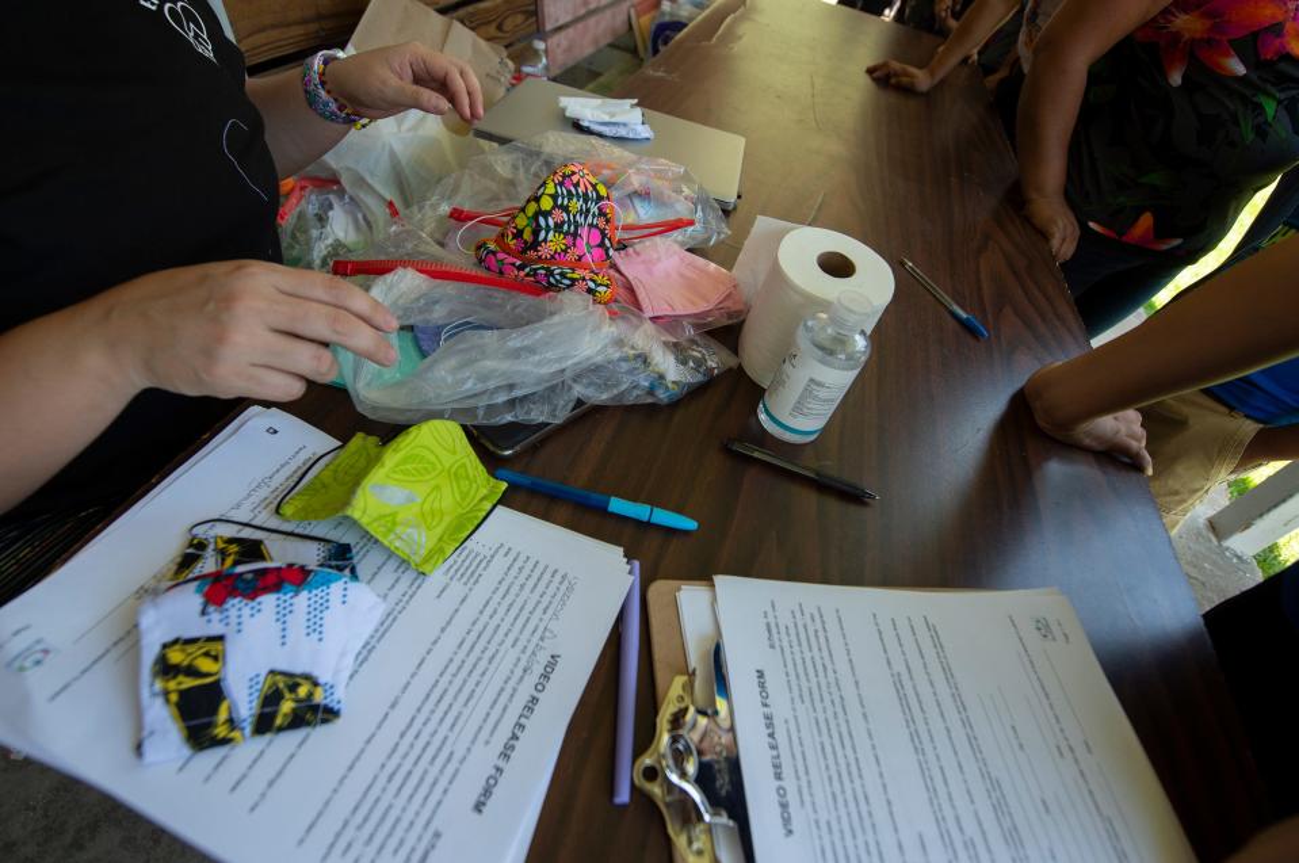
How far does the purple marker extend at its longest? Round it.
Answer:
13 cm
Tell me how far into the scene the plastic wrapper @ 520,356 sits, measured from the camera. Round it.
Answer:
46 cm
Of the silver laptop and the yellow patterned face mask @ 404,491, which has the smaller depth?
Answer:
the yellow patterned face mask
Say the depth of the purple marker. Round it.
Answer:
35 cm
